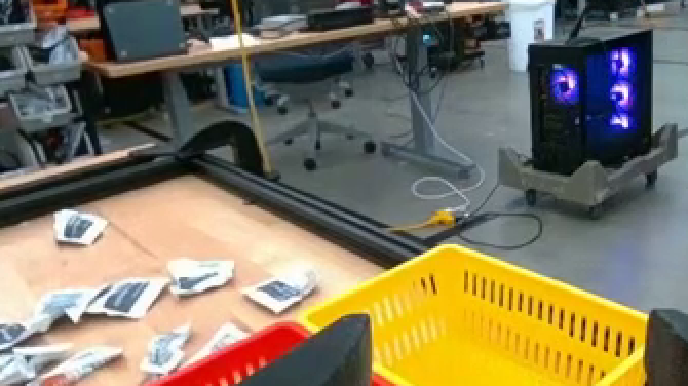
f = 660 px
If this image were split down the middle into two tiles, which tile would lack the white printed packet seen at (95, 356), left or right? Right
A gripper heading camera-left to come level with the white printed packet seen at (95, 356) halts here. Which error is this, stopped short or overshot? Stopped short
